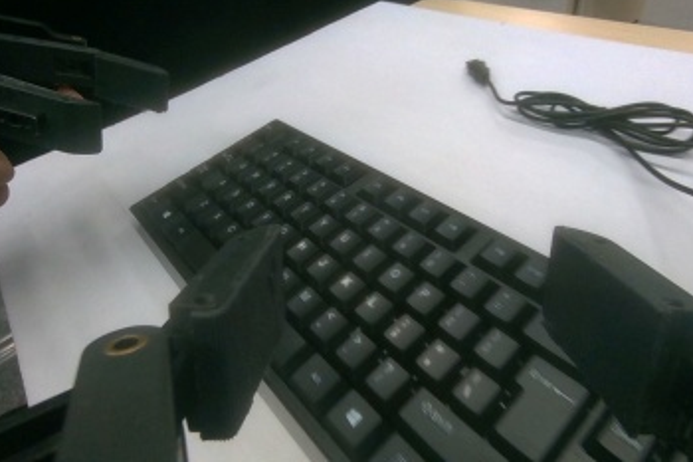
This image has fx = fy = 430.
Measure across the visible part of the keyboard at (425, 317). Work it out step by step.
Physical size ≈ 12.5 cm
Edge pixels: (297, 421), (518, 244)
Size in pixels = √((518 − 297)² + (421 − 244)²) = 283 px
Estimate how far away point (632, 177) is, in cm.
25.8
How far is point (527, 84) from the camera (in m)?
0.356
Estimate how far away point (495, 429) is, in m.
0.149
